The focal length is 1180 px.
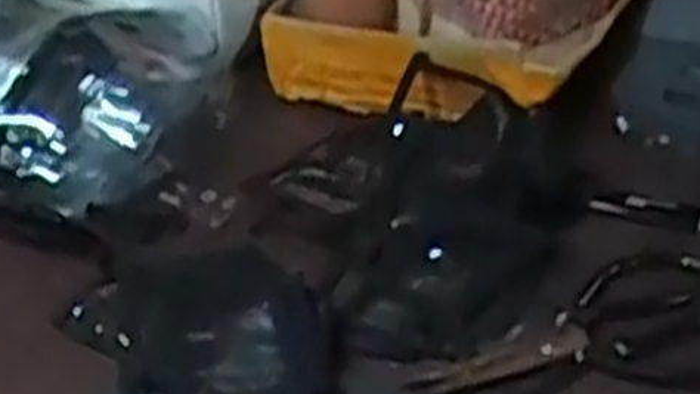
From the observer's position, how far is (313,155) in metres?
0.942

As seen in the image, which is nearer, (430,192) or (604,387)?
(604,387)

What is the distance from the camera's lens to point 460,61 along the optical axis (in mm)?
892

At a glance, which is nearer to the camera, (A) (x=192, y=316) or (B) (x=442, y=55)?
(A) (x=192, y=316)

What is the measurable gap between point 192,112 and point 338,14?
15.4 centimetres

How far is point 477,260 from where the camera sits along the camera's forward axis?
0.792 m

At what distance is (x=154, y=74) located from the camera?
0.915 m

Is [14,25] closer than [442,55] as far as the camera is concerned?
No

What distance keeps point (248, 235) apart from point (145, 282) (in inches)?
3.27

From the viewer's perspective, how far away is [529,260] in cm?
78.9

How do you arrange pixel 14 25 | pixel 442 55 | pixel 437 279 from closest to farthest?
pixel 437 279 → pixel 442 55 → pixel 14 25

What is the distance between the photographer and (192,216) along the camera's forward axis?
885 mm

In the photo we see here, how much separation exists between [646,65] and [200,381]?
476 mm

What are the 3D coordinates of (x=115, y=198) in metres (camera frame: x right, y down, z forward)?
(-0.176, 0.001, 0.903)

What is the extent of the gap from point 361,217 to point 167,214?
152 mm

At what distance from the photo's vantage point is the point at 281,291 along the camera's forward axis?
2.452 ft

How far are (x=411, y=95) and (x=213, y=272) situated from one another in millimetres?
233

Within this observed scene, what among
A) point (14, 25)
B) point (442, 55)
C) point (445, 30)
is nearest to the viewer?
point (442, 55)

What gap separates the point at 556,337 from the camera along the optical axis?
0.722 m

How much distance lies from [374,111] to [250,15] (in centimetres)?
16.4

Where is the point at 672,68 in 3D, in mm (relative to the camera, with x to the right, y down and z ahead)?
(261, -104, 941)

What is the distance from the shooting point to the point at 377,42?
932mm

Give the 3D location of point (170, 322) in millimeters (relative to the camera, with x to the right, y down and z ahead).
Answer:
(-111, 78, 746)
